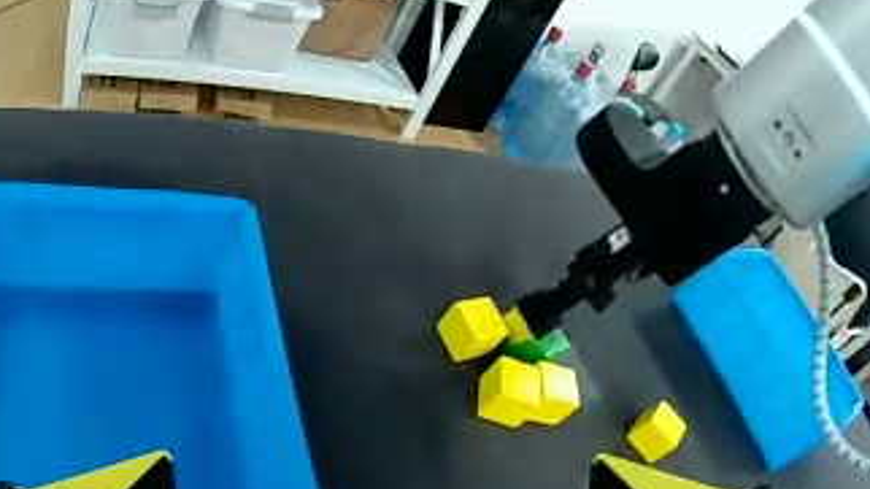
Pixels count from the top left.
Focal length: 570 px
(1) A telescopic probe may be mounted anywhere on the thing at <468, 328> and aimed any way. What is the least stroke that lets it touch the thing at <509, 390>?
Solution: roughly 1.4 cm
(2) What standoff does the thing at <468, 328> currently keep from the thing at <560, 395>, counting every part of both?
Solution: roughly 3.1 cm
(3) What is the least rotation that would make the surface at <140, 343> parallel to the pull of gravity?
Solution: roughly 89°
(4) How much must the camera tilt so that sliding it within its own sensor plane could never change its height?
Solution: roughly 52°
